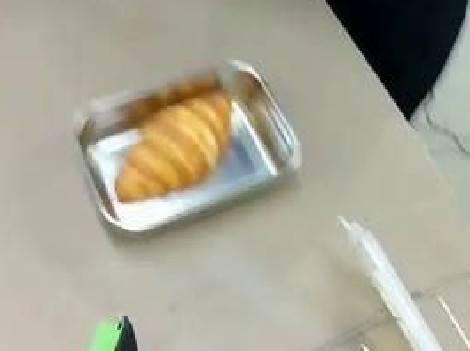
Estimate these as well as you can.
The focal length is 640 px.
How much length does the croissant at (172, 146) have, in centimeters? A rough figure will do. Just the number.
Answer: 11
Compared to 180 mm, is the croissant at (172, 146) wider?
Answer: No
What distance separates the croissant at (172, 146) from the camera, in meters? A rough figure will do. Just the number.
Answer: 0.57
